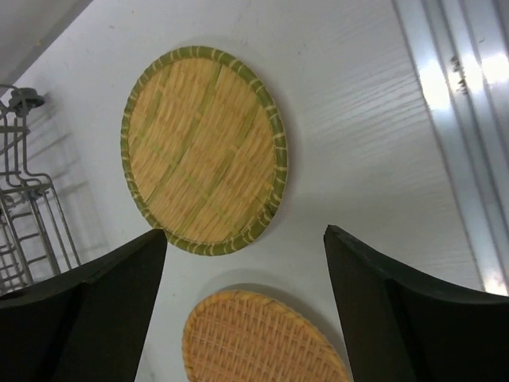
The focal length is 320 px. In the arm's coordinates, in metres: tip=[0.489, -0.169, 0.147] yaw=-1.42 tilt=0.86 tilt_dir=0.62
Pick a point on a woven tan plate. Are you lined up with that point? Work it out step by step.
Woven tan plate: pixel (242, 336)
Going straight down, the gripper lands at: (317, 200)
Gap right in the image ≈ -0.069 m
Gap up in the image ≈ -0.134 m
Image right, in the arm's axes = (cos(yaw), sin(yaw)) = (cos(-1.42), sin(-1.42)) = (0.150, -0.989)
Image up, in the arm's axes = (-sin(yaw), cos(yaw)) = (0.989, 0.150)
Move = gap right * image right + gap up * image up = -0.069 * (0.150, -0.989) + (-0.134) * (0.989, 0.150) = (-0.143, 0.048) m
Goal = tip + move = (0.489, -0.169) + (-0.143, 0.048) = (0.346, -0.121) m
Distance to move = sqrt((-0.143)^2 + 0.048^2) = 0.151 m
Lined up (within 0.02 m)? 0.151 >= 0.02, so no
